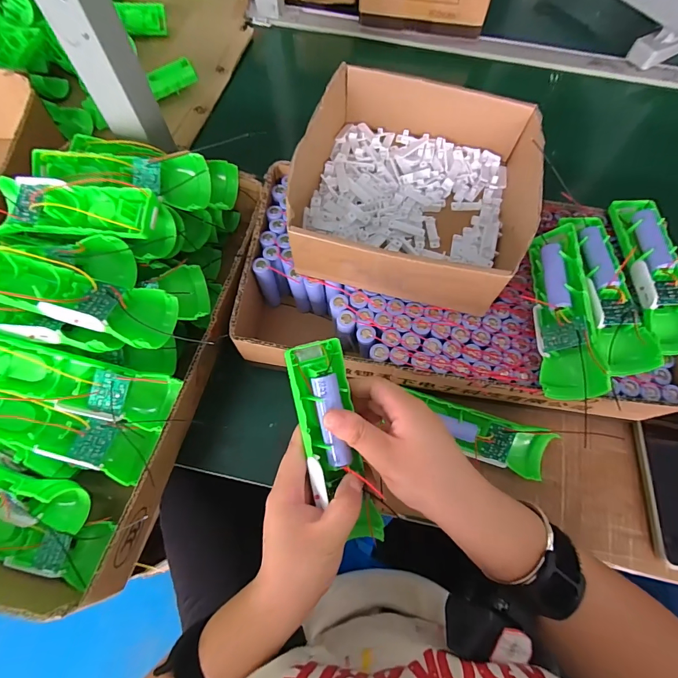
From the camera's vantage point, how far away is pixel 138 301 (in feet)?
1.039

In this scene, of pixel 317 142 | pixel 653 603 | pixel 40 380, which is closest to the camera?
pixel 653 603

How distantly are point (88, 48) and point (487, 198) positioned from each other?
0.385 meters

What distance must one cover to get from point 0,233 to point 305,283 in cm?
27.3

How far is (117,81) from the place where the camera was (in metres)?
0.361

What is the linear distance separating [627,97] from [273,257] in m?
0.716

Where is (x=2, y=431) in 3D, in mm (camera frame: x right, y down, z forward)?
(-272, 75, 311)

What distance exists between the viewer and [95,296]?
30.3cm

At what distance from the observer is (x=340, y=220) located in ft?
1.213

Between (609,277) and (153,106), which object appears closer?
(609,277)

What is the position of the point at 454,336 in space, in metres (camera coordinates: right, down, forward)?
(0.109, -0.002, 0.351)

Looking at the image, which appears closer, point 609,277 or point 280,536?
point 280,536

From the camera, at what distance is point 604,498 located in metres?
0.358

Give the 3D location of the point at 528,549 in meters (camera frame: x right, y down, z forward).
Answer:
(0.120, 0.133, 0.230)

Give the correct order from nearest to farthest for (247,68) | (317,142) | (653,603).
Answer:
(653,603)
(317,142)
(247,68)

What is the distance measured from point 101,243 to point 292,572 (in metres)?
0.301

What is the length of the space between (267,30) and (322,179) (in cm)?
49.7

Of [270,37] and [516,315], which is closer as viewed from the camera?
[516,315]

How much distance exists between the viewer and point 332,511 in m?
0.241

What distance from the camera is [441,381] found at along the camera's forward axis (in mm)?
336

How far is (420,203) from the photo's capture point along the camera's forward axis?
391 mm

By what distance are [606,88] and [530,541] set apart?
80.3cm

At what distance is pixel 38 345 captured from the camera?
30.1cm
